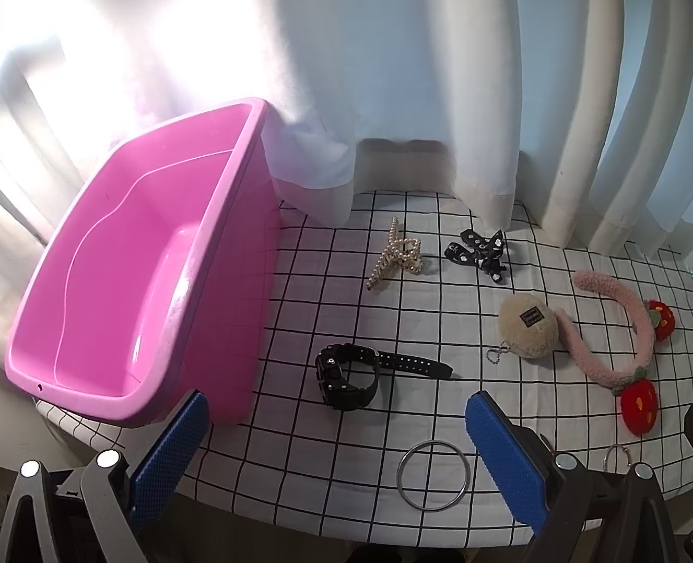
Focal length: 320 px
closer to camera: the spot at (113,526) or the spot at (417,471)?
Answer: spot at (113,526)
Could you estimate how far the beige plush ball is from the camera? In millimetres, please.
Answer: 288
At which pixel can you see a pink tub, and how far away, in millimetres?
Answer: (128,287), 377 millimetres
The spot at (312,82) is how far from the camera? In millimetres, please.
Answer: 277
